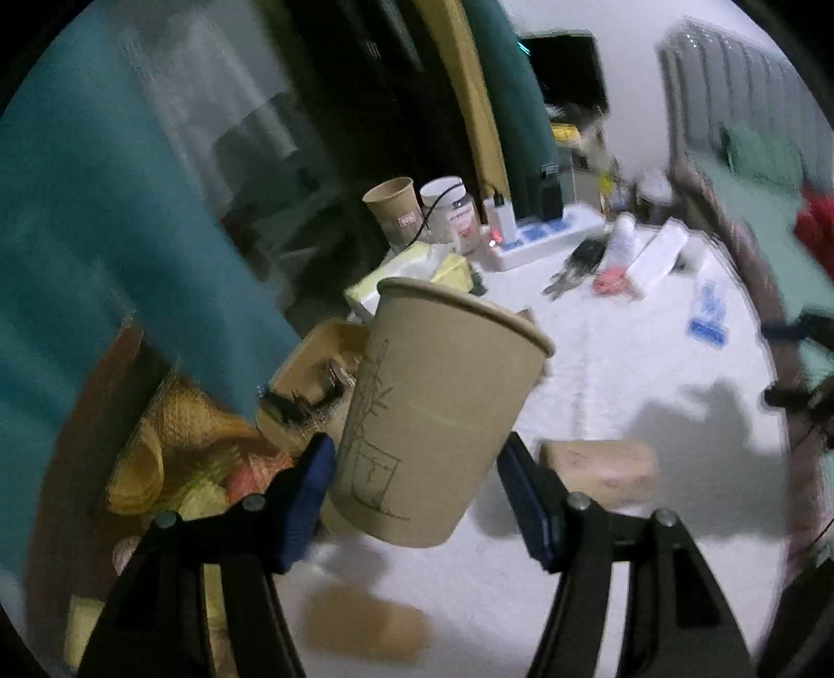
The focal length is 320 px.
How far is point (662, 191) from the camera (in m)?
1.175
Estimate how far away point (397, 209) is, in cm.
42.1
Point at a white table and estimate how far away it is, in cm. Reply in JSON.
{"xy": [600, 376], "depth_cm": 29.8}
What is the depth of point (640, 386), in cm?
27.1
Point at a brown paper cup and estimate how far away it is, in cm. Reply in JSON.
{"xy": [438, 412], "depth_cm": 9.5}
